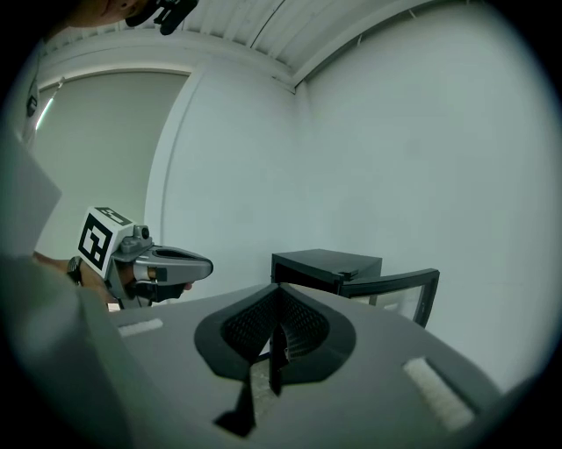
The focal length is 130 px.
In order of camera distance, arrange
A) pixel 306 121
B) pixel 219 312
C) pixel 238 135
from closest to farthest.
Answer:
pixel 219 312, pixel 238 135, pixel 306 121

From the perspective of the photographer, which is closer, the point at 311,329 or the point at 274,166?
the point at 311,329

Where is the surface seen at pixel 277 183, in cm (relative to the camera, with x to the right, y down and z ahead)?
(-3.4, -27.5, 93.8)

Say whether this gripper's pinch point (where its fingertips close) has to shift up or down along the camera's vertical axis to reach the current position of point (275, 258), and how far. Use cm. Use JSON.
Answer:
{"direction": "down", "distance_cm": 11.3}

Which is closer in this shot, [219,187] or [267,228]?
[219,187]

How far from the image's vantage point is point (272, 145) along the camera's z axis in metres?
0.927

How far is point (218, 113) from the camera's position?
70.7 cm

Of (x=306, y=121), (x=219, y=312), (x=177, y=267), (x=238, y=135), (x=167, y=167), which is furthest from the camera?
(x=306, y=121)

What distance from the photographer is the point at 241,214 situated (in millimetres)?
799

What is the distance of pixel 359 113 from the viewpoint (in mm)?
649

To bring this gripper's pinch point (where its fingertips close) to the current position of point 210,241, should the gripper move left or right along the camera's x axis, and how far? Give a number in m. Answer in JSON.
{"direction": "left", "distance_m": 0.398}

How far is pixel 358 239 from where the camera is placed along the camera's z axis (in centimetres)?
69.1

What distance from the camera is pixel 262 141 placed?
0.885m

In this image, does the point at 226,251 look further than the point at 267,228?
No

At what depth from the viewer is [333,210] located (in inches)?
32.48

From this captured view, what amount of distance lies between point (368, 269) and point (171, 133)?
3.821ft

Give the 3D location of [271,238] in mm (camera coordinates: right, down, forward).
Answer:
(-69, 114, 905)

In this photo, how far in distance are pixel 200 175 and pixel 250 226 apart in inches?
16.89

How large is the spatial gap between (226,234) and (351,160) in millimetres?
884

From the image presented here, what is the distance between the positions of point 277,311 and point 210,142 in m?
0.933

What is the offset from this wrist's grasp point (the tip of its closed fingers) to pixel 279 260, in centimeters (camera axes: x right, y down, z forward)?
(-0.2, 11.3, 45.3)

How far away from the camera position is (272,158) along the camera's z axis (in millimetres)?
923

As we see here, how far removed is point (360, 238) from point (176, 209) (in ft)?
3.358

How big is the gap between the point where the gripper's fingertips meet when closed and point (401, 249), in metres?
0.712

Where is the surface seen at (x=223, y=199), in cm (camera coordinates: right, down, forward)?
(-34.4, -13.1, 74.1)

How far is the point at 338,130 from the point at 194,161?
3.136ft

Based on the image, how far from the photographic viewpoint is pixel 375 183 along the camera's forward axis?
62.0 centimetres
